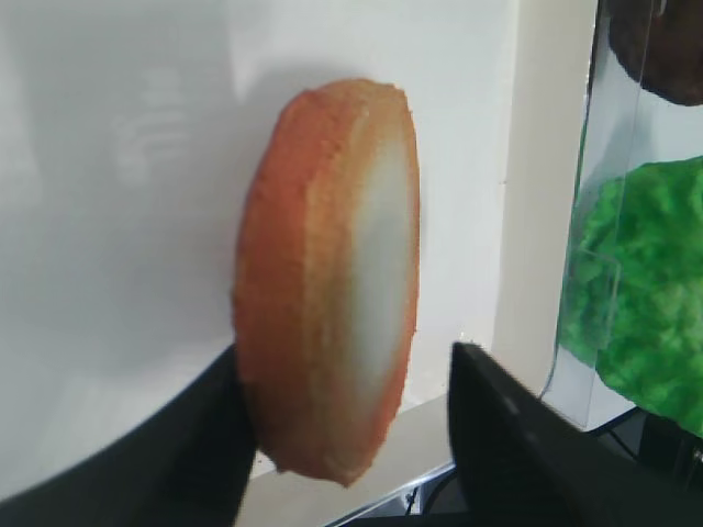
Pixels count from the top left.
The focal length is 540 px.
- distance camera pixel 53,467
In inches, please. Round it.
- Roughly 6 in.
- Give me the depth of pixel 535,441. In inches, please. Round it.
- Roughly 3 in.
- At what distance from the camera does pixel 230,82 appear, in inches? Round it.
- Roughly 5 in.
